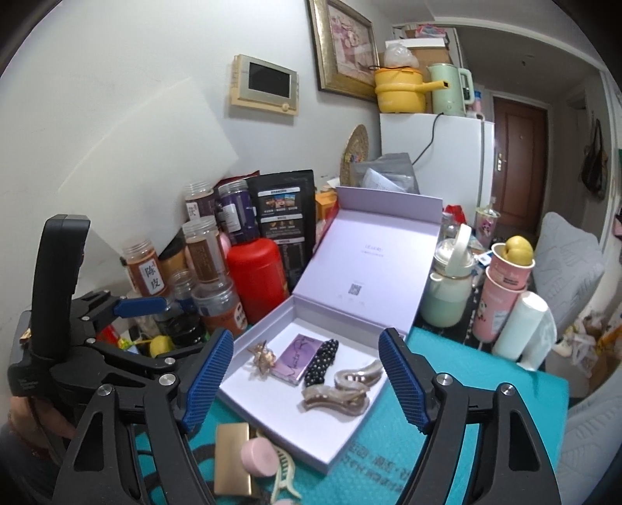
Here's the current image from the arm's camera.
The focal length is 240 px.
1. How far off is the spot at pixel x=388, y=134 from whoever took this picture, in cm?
89.0 cm
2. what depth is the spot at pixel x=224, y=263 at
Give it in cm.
39.9 cm
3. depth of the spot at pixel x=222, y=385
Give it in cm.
33.9 cm
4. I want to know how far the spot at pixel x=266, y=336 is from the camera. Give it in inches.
16.1 in
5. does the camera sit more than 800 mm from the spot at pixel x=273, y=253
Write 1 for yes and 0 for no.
0
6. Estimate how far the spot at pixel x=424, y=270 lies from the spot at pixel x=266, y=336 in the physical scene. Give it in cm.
29.7 cm
